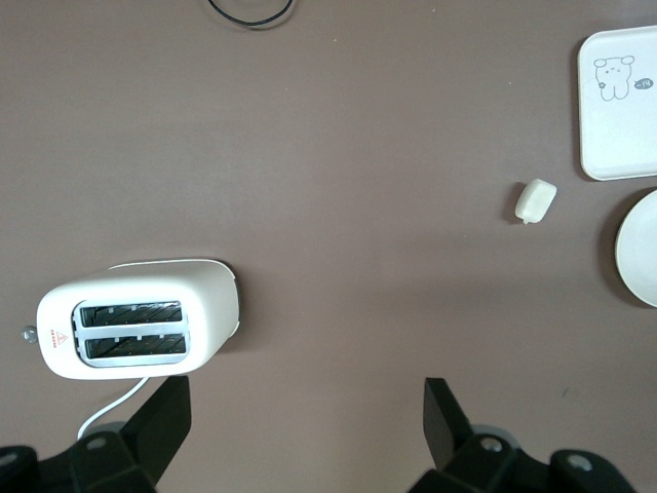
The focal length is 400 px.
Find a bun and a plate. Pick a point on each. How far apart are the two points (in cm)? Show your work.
Bun: at (534, 200), depth ≈ 59.1 cm
Plate: at (642, 251), depth ≈ 63.0 cm
Offset in the image plane ≈ 20.8 cm
Depth offset = 63.0 - 59.1 = 3.9 cm
Straight-line distance = √(offset in the image plane² + depth offset²) = √(20.8² + 3.9²) = 21.2 cm
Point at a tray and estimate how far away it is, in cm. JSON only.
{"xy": [620, 114], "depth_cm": 61.2}
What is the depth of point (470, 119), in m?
0.619
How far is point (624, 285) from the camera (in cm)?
64.4
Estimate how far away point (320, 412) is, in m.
0.673
